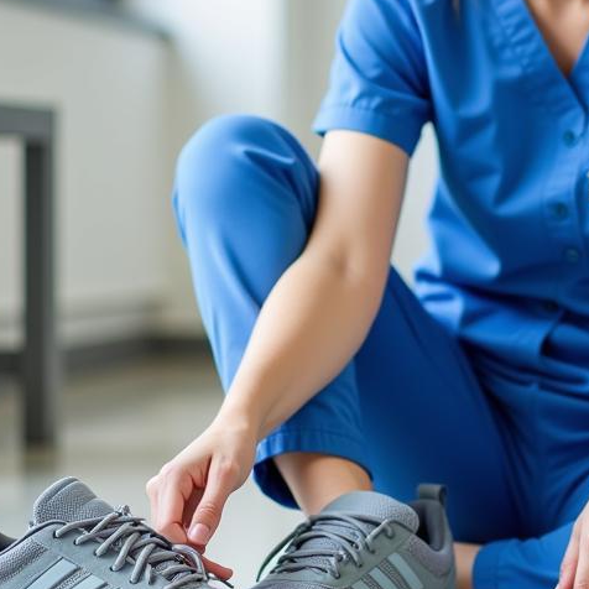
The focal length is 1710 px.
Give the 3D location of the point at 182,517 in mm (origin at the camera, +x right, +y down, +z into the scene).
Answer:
(-78, 157, 1222)

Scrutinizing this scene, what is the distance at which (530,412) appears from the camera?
59.3 inches

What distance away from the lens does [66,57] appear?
3.84m

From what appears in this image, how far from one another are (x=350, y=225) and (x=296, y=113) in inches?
125

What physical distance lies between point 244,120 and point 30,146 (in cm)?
144

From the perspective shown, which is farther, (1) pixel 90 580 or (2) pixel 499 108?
(2) pixel 499 108

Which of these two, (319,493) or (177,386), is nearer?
(319,493)

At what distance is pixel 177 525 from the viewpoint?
1.21m

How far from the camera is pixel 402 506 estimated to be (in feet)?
4.22

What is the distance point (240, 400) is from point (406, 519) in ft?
0.50

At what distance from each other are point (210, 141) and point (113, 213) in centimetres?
280

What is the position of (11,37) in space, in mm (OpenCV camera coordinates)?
(-583, -530, 3542)

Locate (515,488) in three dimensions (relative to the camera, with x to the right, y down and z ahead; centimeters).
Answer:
(20, 17, 153)

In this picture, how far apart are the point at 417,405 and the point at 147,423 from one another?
5.09 feet

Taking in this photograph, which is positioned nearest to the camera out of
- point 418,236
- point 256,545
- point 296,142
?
point 296,142

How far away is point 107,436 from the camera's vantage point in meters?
2.85

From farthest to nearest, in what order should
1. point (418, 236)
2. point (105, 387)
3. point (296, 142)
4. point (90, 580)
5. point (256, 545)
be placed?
point (418, 236)
point (105, 387)
point (256, 545)
point (296, 142)
point (90, 580)

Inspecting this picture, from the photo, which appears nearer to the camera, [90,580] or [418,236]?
[90,580]

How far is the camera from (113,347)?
166 inches

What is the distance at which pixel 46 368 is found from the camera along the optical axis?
2.83 m

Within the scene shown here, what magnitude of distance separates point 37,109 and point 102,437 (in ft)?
1.78

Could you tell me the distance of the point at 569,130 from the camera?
150 centimetres

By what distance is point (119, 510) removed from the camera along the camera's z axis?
1.26 m
